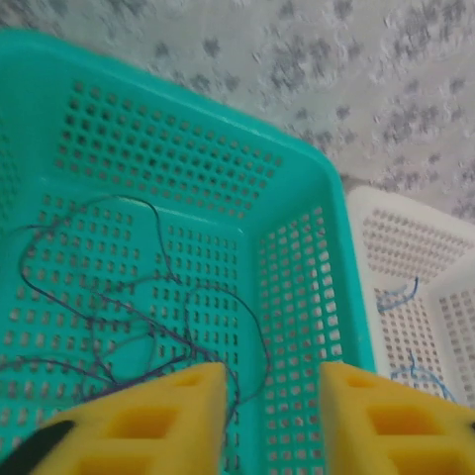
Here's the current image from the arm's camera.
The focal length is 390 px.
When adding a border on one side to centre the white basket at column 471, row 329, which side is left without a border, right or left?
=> left
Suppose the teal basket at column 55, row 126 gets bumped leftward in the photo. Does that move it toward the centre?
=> no
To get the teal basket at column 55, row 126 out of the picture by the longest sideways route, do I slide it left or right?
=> right
